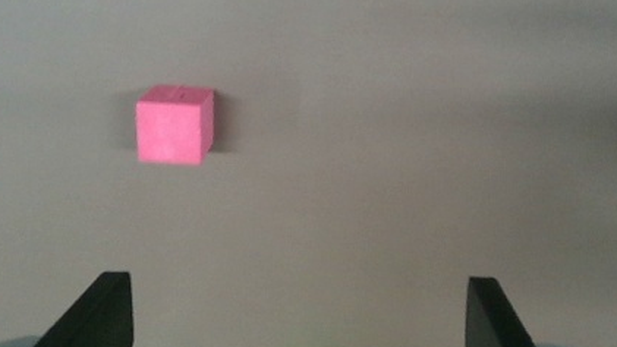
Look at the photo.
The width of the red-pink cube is 7 centimetres.
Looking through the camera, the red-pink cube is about 53 centimetres away.
